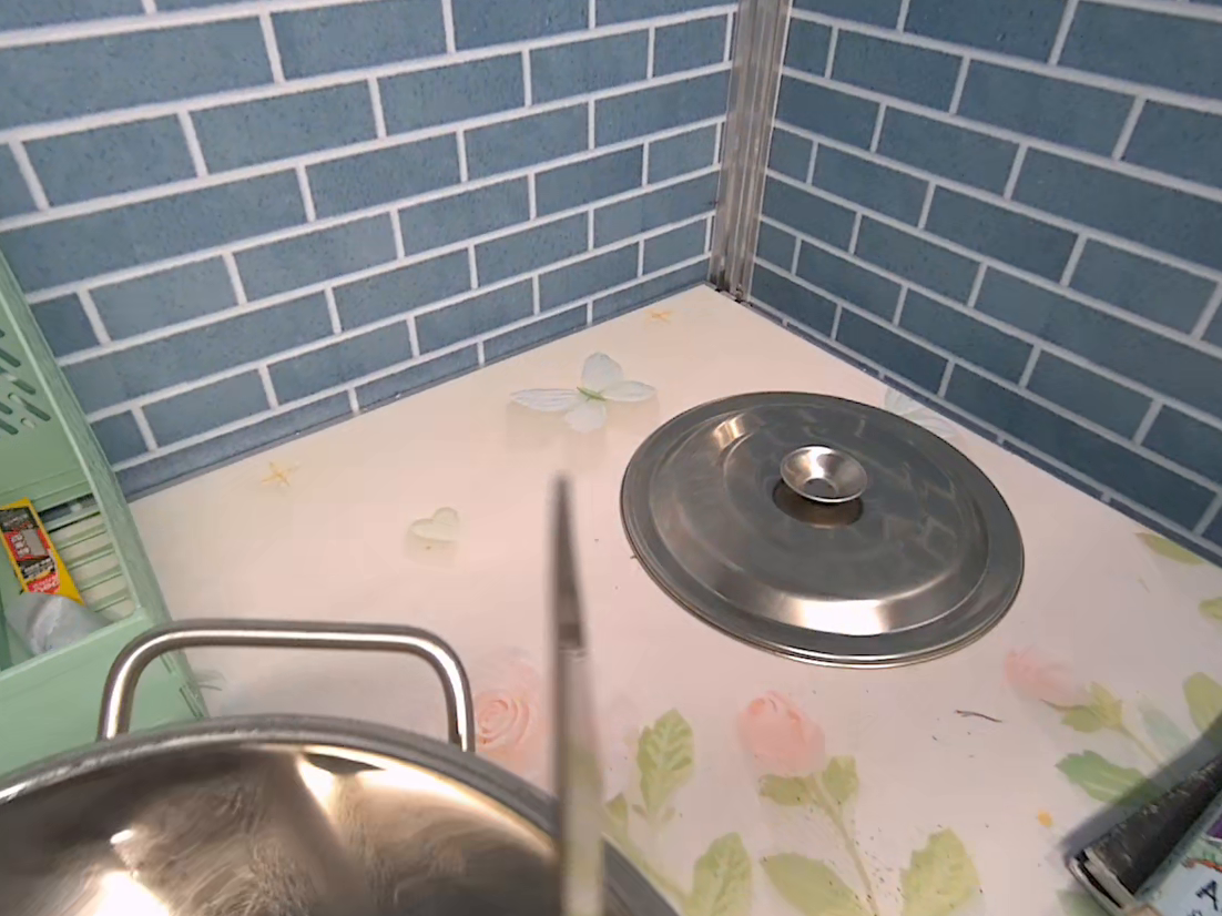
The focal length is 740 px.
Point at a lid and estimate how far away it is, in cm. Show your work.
Location: (815, 525)
Opposite edges: (628, 468), (1017, 588)
Size in pixels = √((1017 - 628)² + (588 - 468)²) = 407 px
Real size ≈ 25.6 cm
Depth = focal length · real size / size in pixels = 740 · 25.6 / 407 = 46.5 cm
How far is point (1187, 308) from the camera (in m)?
0.485
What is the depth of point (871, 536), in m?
0.468
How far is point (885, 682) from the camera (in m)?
0.411
